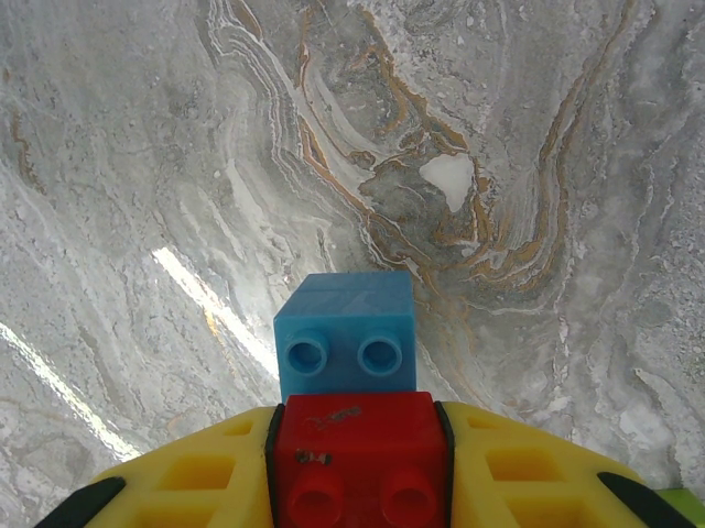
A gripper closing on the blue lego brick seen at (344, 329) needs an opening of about 30 millimeters.
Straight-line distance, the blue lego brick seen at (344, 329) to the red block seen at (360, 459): 27 millimeters.
